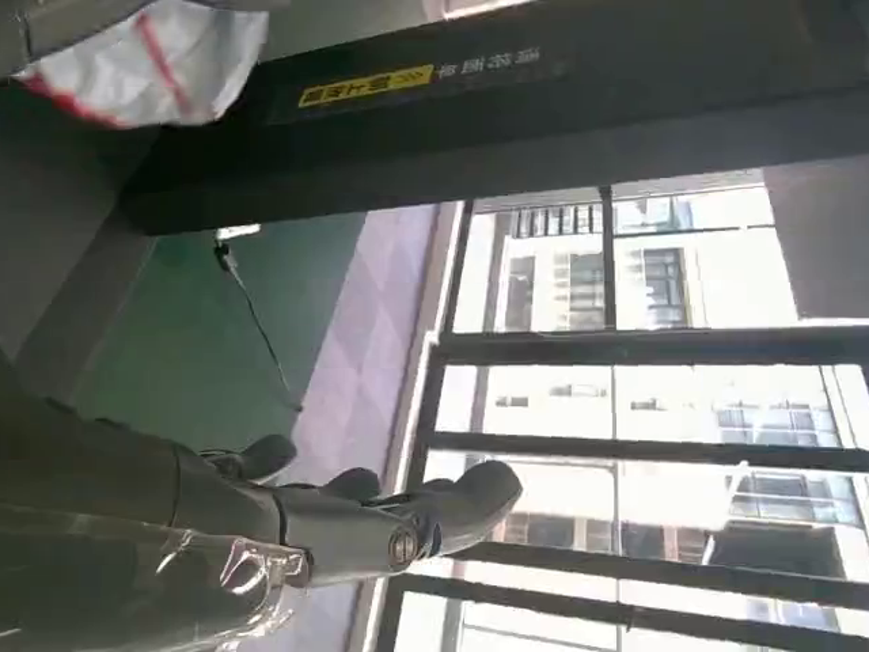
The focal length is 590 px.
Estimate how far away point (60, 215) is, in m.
0.360
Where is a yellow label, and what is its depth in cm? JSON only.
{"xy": [408, 78], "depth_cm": 37.5}
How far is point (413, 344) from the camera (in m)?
3.097
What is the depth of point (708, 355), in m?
2.891
